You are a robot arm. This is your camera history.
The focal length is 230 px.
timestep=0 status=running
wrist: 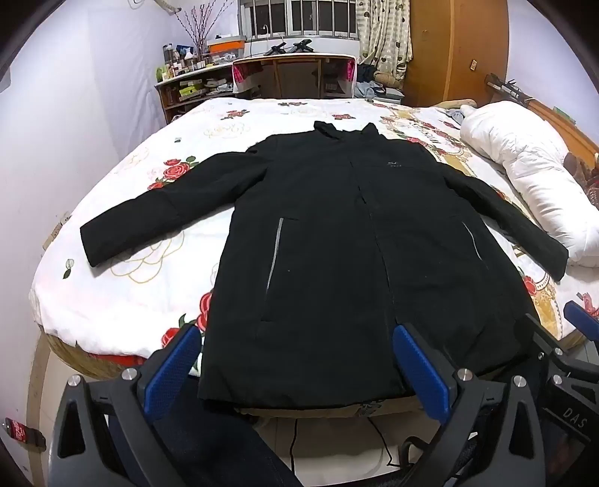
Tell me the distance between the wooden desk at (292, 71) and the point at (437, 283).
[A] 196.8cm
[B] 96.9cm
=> [A] 196.8cm
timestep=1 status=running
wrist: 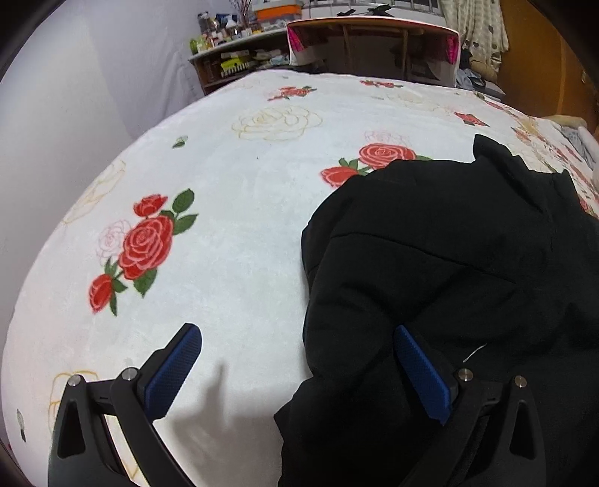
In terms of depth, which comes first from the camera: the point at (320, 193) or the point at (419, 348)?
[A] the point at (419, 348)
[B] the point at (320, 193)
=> [A] the point at (419, 348)
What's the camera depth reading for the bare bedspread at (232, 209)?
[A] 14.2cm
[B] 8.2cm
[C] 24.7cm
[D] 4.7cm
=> [C] 24.7cm
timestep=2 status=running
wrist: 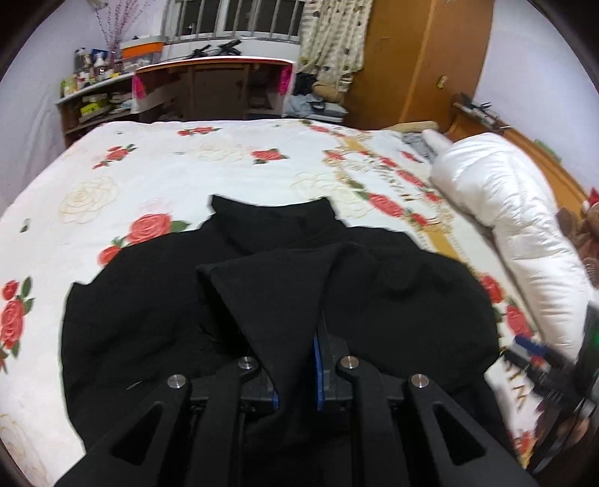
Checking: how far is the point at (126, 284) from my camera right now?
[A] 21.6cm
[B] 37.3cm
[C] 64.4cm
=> [A] 21.6cm
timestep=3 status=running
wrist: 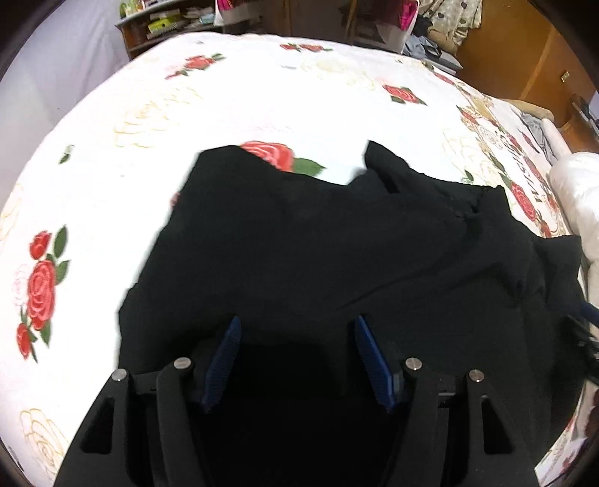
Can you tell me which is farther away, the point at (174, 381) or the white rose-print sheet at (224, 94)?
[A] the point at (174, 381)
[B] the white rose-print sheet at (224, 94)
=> [B] the white rose-print sheet at (224, 94)
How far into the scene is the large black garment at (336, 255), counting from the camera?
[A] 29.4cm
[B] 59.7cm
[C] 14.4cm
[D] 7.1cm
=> [C] 14.4cm
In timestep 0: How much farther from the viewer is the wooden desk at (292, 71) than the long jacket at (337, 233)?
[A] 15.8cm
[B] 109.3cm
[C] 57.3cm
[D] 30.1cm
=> [B] 109.3cm
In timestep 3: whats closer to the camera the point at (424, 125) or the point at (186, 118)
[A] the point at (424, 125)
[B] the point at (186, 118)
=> [B] the point at (186, 118)
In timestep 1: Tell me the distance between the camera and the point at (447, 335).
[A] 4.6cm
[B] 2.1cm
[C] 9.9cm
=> [C] 9.9cm
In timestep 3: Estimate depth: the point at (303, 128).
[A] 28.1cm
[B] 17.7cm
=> [A] 28.1cm
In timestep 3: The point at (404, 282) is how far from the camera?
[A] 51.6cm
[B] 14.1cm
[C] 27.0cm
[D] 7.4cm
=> [B] 14.1cm
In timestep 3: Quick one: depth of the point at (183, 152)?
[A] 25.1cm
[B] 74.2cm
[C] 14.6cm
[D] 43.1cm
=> [A] 25.1cm
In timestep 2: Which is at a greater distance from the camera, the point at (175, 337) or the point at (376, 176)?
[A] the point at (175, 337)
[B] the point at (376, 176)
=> [B] the point at (376, 176)
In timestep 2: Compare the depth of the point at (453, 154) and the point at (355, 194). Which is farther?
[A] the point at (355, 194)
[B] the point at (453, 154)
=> [B] the point at (453, 154)
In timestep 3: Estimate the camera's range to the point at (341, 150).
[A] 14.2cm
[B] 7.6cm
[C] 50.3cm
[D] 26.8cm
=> [D] 26.8cm
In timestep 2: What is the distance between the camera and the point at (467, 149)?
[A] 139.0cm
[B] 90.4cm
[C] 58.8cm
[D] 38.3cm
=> [C] 58.8cm
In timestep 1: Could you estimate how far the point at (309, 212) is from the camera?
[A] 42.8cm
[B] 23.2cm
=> [B] 23.2cm
